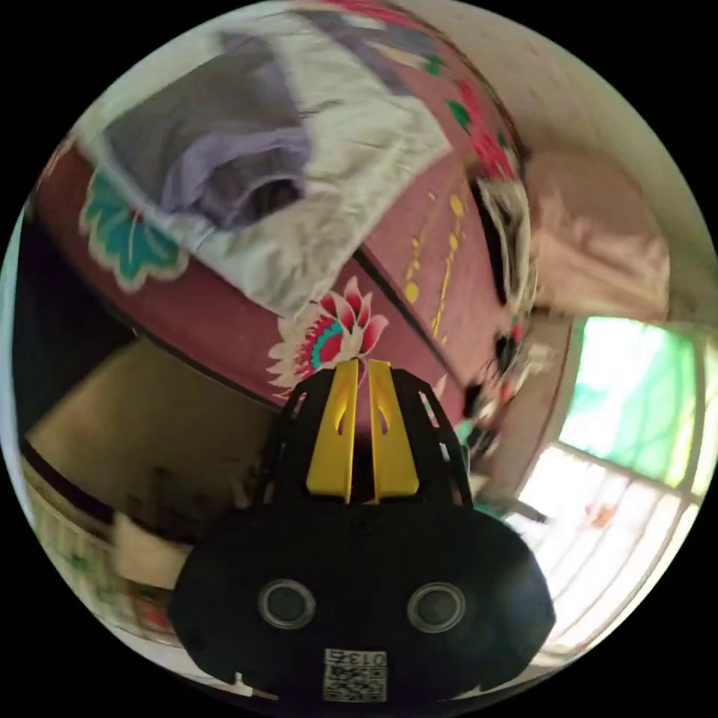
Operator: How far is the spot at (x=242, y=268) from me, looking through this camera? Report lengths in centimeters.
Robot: Somewhere near 20.7 cm.
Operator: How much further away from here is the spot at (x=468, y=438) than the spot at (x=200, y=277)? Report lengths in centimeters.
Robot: Something like 57.7 cm.
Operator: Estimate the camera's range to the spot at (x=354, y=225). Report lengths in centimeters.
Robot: Its depth is about 26.6 cm.
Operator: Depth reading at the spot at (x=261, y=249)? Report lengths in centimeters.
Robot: Approximately 20.7 cm.
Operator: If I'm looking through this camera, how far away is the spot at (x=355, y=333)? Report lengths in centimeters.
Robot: Its depth is about 33.8 cm.
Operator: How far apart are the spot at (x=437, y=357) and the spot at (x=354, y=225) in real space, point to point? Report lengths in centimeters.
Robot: Looks like 35.0 cm.
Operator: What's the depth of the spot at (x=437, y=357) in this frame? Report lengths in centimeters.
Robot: Close to 48.8 cm.
